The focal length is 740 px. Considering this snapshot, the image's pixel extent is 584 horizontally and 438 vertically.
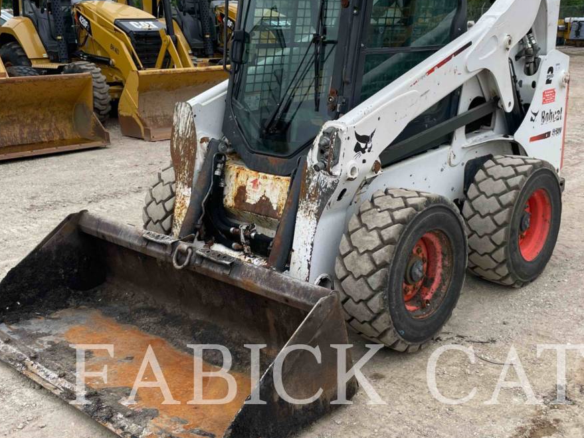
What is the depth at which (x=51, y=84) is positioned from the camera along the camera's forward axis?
8.95 meters

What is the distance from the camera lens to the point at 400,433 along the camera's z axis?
3.28m

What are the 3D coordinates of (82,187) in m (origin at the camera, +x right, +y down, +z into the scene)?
(-2.12, -0.32, 7.56)

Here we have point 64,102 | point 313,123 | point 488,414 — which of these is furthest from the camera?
point 64,102

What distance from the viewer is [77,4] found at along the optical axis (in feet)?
37.8

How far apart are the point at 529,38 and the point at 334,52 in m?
1.80

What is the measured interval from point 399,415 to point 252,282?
0.91m

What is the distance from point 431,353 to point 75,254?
213 centimetres

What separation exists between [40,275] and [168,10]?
765 cm

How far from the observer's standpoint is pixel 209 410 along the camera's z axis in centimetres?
331

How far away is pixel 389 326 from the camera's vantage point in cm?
366

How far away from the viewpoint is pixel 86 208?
272 inches

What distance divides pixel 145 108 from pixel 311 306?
7524 mm

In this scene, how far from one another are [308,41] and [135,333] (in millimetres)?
1834

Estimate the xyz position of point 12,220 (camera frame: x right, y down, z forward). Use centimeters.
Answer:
(-240, 1, 645)

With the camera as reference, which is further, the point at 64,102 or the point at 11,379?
the point at 64,102

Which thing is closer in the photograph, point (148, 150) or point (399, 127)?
point (399, 127)

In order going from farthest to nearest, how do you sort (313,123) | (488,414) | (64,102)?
(64,102) > (313,123) > (488,414)

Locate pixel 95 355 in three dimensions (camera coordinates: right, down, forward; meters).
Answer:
(-0.99, 0.68, 3.80)

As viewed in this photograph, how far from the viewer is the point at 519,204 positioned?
14.7ft

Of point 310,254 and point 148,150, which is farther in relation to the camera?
point 148,150

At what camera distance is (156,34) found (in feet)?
36.3

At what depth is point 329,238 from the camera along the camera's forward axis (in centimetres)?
377
